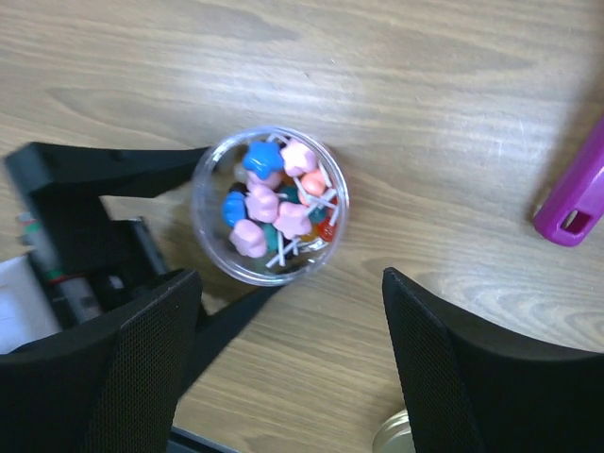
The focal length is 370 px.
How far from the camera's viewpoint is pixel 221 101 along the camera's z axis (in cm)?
24.7

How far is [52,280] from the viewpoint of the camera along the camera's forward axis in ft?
0.534

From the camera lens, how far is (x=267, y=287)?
0.729 ft

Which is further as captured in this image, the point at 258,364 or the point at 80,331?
the point at 258,364

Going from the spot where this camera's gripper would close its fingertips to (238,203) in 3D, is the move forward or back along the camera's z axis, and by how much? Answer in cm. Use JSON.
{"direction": "forward", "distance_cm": 7.2}

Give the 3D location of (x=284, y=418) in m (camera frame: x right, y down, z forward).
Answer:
(-0.016, 0.147, 0.285)

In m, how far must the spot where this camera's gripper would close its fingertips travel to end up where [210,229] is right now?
0.078

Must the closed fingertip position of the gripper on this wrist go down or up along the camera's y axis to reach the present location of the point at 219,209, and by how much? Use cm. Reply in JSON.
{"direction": "up", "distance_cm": 3.1}

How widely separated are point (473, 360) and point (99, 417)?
77mm

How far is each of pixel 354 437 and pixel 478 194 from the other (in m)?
0.196

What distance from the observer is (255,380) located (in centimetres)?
28.4

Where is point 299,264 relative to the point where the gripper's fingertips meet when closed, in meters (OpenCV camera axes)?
(0.003, 0.004, 0.089)

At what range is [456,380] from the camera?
0.256 ft

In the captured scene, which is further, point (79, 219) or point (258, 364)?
point (258, 364)

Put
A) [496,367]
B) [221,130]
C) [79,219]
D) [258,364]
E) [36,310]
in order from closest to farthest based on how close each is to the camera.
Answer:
[496,367] → [36,310] → [79,219] → [221,130] → [258,364]

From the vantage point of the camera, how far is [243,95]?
24.2 centimetres

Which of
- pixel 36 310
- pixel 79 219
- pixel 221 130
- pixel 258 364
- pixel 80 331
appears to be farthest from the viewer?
pixel 258 364

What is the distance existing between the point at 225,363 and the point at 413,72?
0.244m

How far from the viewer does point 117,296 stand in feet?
0.659

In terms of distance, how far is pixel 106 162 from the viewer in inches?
7.41

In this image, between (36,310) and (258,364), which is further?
(258,364)

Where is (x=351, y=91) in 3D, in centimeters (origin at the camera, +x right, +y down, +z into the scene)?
(2.9, -8.4, 22.6)

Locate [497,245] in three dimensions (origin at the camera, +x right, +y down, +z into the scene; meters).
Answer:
(0.118, 0.011, 0.224)

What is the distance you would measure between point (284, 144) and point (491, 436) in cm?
17.8

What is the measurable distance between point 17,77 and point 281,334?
279 mm

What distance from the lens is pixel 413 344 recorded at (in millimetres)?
108

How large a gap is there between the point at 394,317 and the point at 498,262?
0.129m
